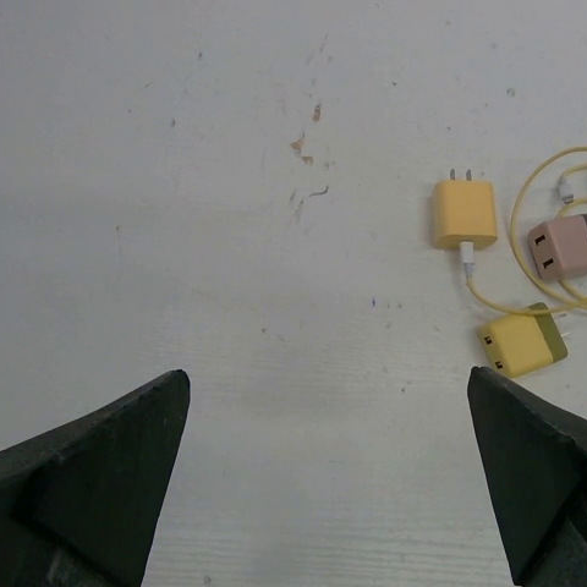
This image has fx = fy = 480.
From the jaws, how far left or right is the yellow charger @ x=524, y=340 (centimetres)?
11.9 centimetres to the right
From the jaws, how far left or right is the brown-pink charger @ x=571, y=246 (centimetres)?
15.9 centimetres to the right
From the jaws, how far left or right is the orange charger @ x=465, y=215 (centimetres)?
8.5 centimetres to the right
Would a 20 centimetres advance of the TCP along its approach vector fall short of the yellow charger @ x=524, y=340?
No
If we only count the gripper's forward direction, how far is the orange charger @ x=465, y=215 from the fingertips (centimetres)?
Around 18.1 centimetres
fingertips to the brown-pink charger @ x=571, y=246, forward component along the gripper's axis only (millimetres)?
Around 165 millimetres
